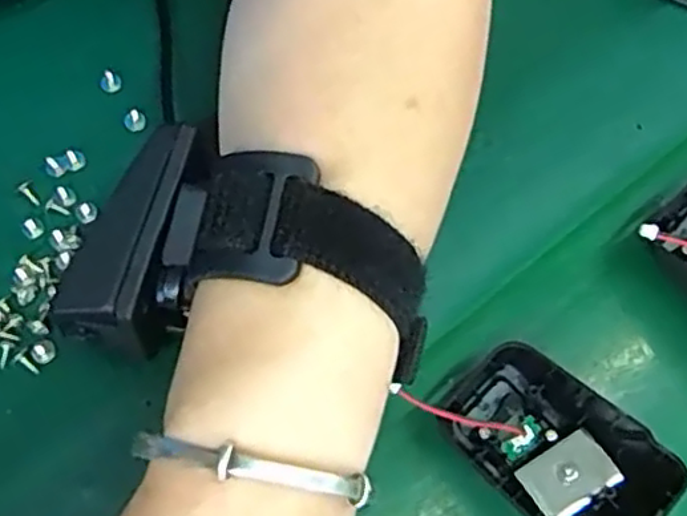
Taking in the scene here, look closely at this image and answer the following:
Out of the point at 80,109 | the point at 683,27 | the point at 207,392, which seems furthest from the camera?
the point at 683,27

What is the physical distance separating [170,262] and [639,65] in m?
0.20

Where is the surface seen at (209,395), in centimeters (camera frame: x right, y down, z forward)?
(-3.2, 3.3, 18.5)

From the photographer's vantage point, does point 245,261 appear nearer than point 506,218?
Yes

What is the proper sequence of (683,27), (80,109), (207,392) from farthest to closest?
(683,27), (80,109), (207,392)

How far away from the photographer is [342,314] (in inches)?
7.59

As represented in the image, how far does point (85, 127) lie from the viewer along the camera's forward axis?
283 millimetres

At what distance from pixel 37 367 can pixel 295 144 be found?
11.6 cm

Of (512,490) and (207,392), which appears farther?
(512,490)

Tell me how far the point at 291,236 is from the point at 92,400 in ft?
0.34

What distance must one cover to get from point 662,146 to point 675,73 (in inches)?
1.33

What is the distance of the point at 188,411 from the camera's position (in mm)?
186

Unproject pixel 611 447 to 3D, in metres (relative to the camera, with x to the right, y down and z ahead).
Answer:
(0.085, 0.060, 0.245)

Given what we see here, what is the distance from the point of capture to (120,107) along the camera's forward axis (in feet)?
0.94

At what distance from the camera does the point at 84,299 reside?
0.22 m

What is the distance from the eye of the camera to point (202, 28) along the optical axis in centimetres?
30.3

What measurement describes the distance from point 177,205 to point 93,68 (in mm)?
94

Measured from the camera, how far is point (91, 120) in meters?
0.28

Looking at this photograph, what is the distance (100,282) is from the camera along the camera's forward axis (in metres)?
0.22

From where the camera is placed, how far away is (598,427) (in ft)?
0.81

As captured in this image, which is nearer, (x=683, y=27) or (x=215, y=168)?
(x=215, y=168)

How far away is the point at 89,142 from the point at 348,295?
0.14 meters

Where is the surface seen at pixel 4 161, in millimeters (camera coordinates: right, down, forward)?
(-117, -33, 275)
